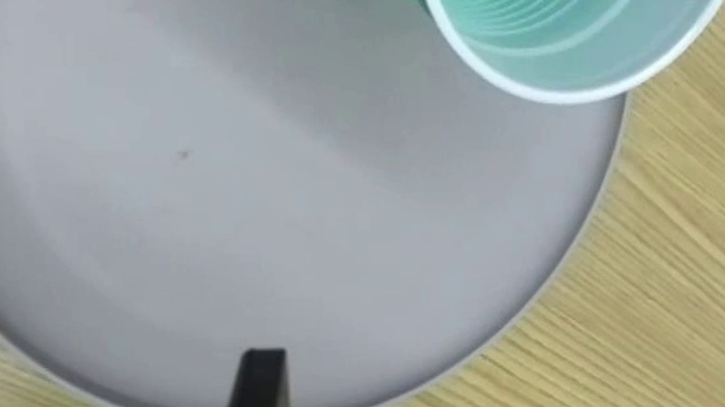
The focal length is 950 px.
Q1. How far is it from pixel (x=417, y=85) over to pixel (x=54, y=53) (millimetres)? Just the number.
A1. 127

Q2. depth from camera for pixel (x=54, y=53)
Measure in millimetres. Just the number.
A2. 316

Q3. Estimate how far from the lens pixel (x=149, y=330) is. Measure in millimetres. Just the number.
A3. 355

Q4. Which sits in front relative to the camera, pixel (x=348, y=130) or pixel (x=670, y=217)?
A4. pixel (x=348, y=130)

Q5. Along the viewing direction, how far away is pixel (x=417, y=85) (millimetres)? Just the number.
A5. 357

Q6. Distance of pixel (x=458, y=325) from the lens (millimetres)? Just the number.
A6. 390

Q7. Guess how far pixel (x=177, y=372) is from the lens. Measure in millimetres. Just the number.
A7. 363

